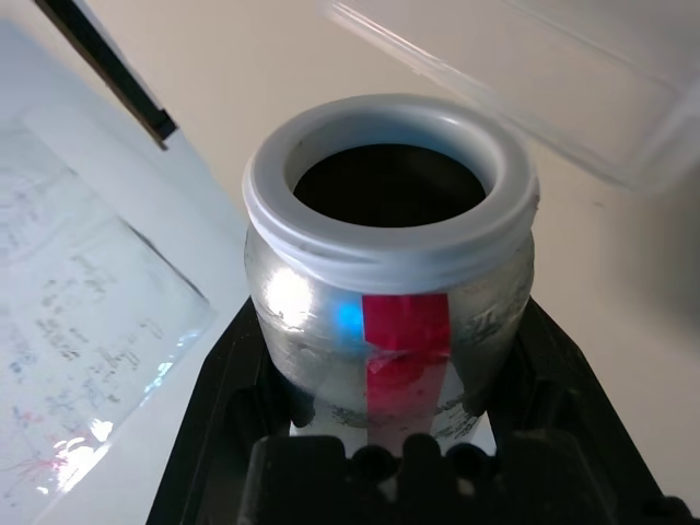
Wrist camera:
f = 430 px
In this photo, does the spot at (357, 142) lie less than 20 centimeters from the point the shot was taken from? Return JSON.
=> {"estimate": true}
